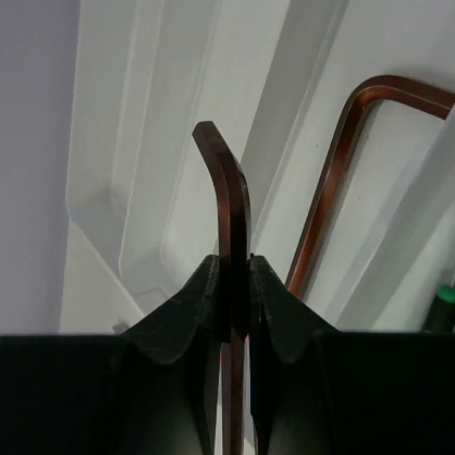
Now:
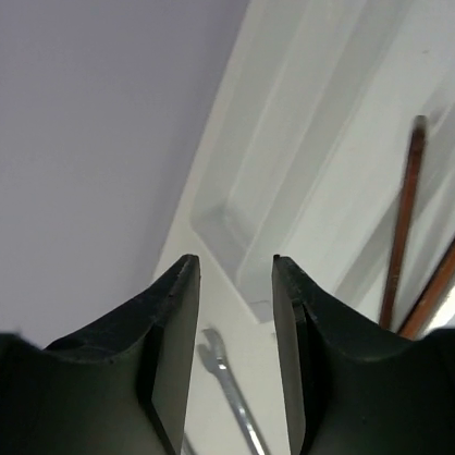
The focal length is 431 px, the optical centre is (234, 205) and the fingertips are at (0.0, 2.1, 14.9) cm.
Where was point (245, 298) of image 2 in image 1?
[129, 290]
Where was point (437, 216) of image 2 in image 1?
[299, 171]
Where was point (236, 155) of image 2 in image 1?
[107, 130]
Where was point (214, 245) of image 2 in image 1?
[96, 235]
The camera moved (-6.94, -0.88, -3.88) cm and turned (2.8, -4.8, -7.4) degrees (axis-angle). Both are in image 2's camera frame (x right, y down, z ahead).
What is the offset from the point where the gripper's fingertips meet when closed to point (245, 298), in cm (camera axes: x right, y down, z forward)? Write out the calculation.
Match in image 1: (129, 290)
Lens distortion: small
Corrected for the turn = (129, 290) rotated by (-2.8, 4.8, 7.4) degrees = (154, 298)
Disparity in x = 154 - 245 = -91 px
Pixels from centre = 154 - 234 = -80 px
Depth = (focal length * move right - pixels from centre * move ahead) / disparity = (431 * (-6.94) - (-80) * (-3.88)) / (-91) = (-2991.14 - 310.4) / (-91) = -3301.54 / (-91) = 36.3 cm
Right of the camera = (x - centre x) * depth / focal length = (245 - 234) * 36.3 / 431 = 0.9 cm
Down from the camera = (y - centre y) * depth / focal length = (298 - 205) * 36.3 / 431 = 7.8 cm
Offset = (right, down, depth) - fingertips = (0.9, 7.8, 36.3) - (0.0, 2.1, 14.9) = (0.9, 5.7, 21.4) cm
Between the fingers? no
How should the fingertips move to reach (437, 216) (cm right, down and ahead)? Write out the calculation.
Match in image 1: (299, 171)
Lens distortion: small
Corrected for the turn = (299, 171) rotated by (-2.8, 4.8, 7.4) degrees = (339, 203)
Disparity in x = 339 - 437 = -98 px
Pixels from centre = 339 - 234 = 105 px
Depth = (focal length * move right - pixels from centre * move ahead) / disparity = (431 * (-6.94) - 105 * (-3.88)) / (-98) = (-2991.14 - (-407.4)) / (-98) = -2583.74 / (-98) = 26.4 cm
Right of the camera = (x - centre x) * depth / focal length = (437 - 234) * 26.4 / 431 = 12.4 cm
Down from the camera = (y - centre y) * depth / focal length = (216 - 205) * 26.4 / 431 = 0.7 cm
Offset = (right, down, depth) - fingertips = (12.4, 0.7, 26.4) - (0.0, 2.1, 14.9) = (12.4, -1.4, 11.5) cm
Between the fingers? no
